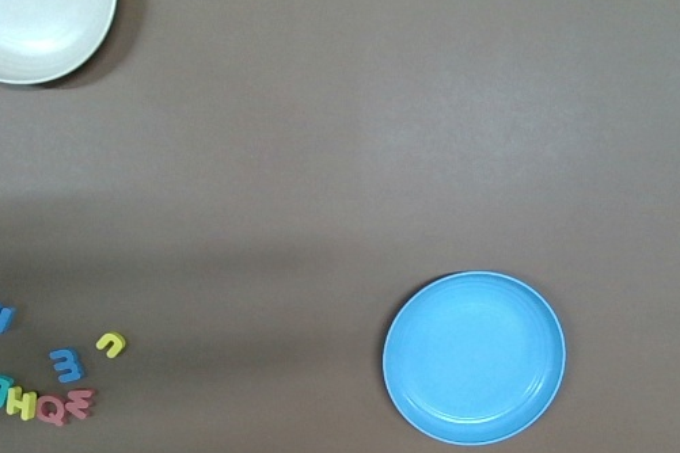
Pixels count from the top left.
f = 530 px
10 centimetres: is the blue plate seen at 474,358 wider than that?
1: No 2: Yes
2
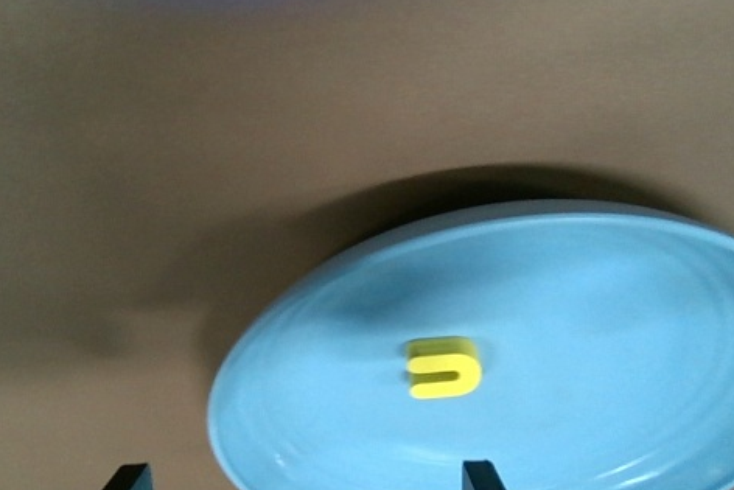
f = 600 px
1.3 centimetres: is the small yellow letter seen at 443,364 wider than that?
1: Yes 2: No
1
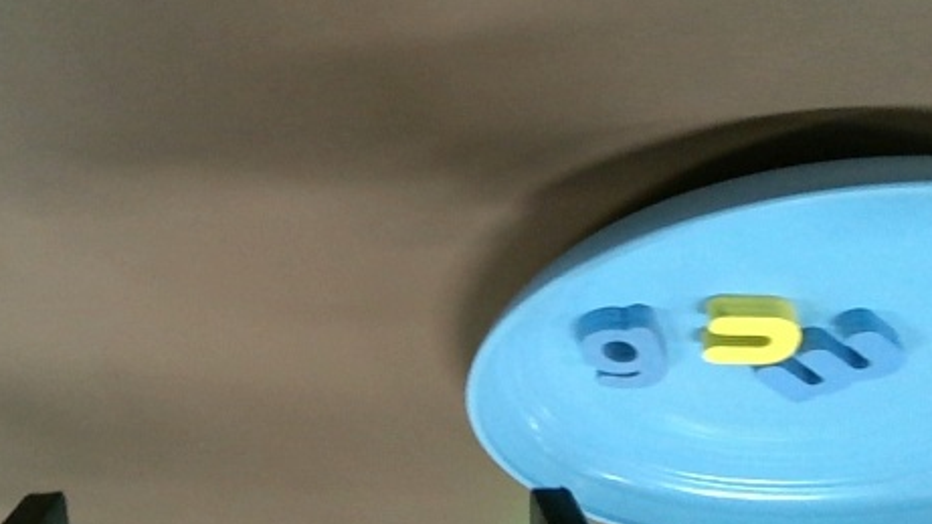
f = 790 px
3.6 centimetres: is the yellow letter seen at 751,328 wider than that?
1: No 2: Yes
1
